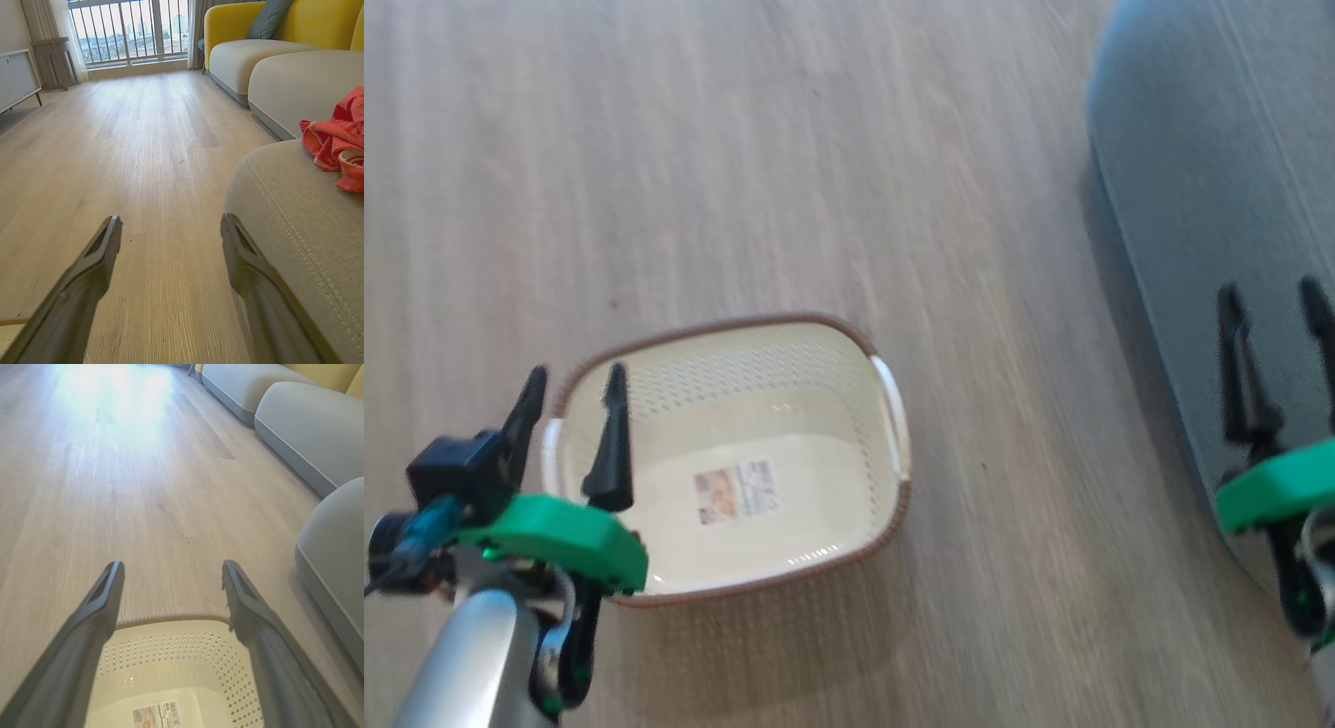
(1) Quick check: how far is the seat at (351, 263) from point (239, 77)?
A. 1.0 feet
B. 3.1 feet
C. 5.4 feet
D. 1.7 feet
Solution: C
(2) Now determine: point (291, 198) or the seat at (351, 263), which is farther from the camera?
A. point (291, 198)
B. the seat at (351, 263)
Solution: A
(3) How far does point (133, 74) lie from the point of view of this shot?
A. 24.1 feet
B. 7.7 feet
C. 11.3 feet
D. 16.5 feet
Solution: C
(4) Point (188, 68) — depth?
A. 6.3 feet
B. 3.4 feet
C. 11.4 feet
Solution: C
